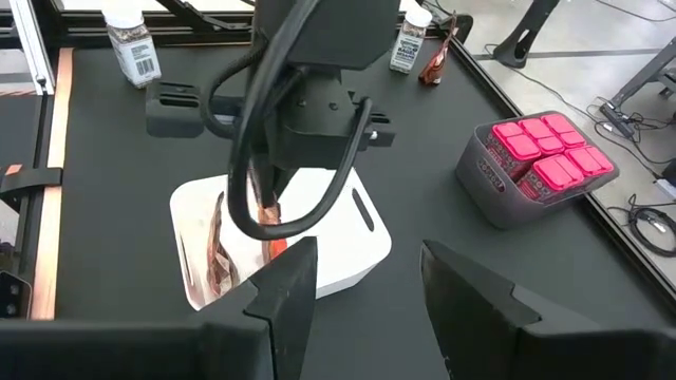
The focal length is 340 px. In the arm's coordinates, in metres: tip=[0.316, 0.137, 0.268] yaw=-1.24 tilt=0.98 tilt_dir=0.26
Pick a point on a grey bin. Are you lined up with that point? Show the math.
Grey bin: at (488, 183)
Going straight down, the gripper lands at: (317, 374)
Gap right in the image: about 0.222 m
Gap up in the image: about 0.235 m
Image right, in the arm's axes = (cos(yaw), sin(yaw)) = (cos(-1.24), sin(-1.24)) = (0.325, -0.946)
Image up, in the arm's axes = (-sin(yaw), cos(yaw)) = (0.946, 0.325)
Move = gap right * image right + gap up * image up = 0.222 * (0.325, -0.946) + 0.235 * (0.946, 0.325) = (0.294, -0.134) m
New position = tip + move = (0.316, 0.137) + (0.294, -0.134) = (0.610, 0.003) m
Length of the move = sqrt(0.294^2 + (-0.134)^2) = 0.323 m
Lined up (within 0.02 m)? 0.323 >= 0.02, so no
